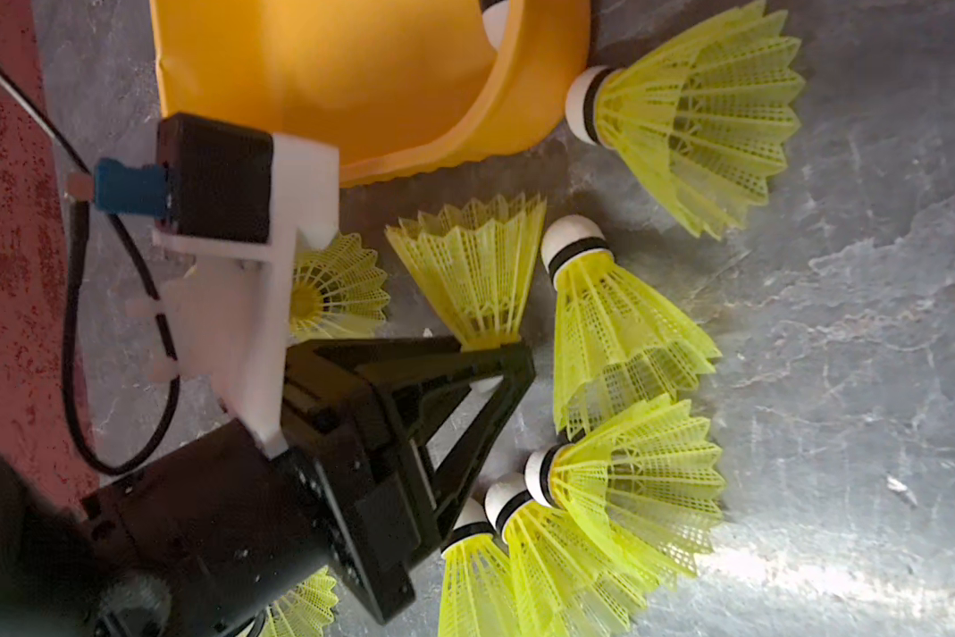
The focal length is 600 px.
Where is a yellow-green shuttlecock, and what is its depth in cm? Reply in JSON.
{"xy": [697, 119], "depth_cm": 21.7}
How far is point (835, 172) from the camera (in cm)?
19.9
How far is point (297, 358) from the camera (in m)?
0.227
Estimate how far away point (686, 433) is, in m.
0.234
